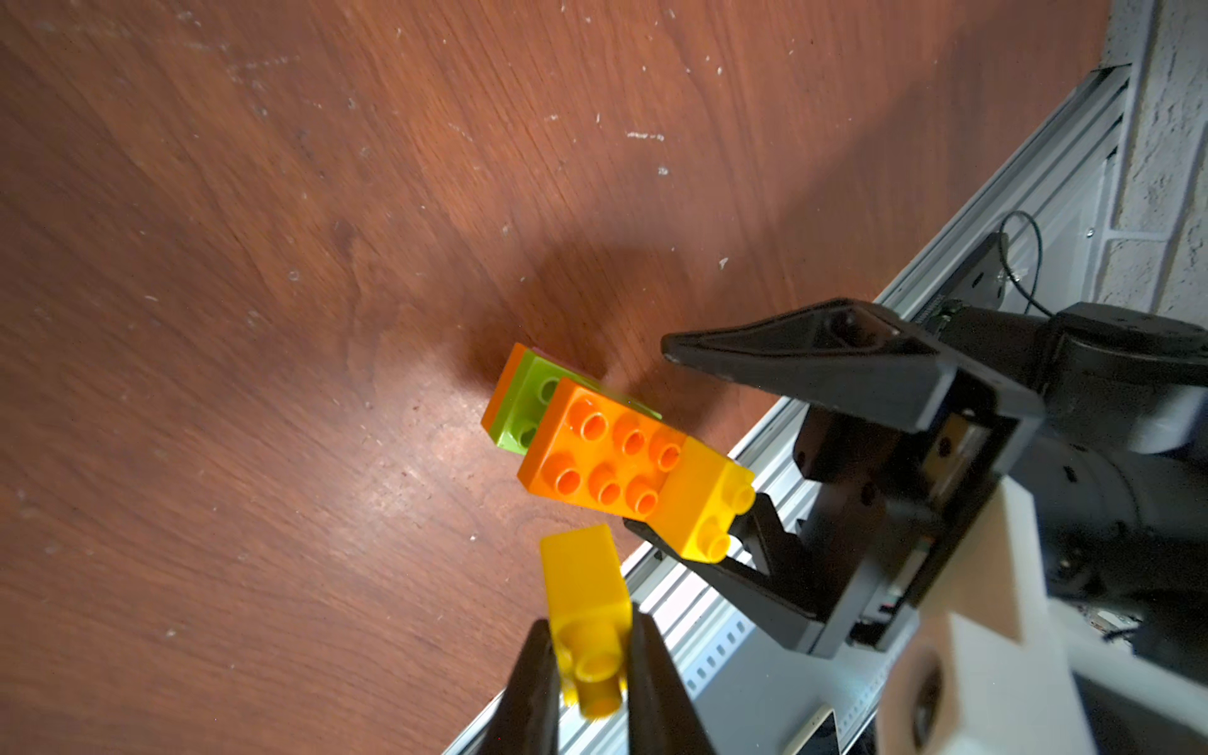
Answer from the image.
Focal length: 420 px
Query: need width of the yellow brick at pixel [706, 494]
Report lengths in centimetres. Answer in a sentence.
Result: The physical width of the yellow brick at pixel [706, 494] comes out to 2.5 centimeters.
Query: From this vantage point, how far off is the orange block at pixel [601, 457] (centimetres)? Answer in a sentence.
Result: The camera sees the orange block at pixel [601, 457] at a depth of 12.9 centimeters.
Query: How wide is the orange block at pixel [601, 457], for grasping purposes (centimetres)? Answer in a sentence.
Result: The real width of the orange block at pixel [601, 457] is roughly 3.2 centimeters.
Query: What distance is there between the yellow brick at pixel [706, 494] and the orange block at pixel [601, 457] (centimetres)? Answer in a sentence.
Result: The direct distance between the yellow brick at pixel [706, 494] and the orange block at pixel [601, 457] works out to 3.6 centimeters.
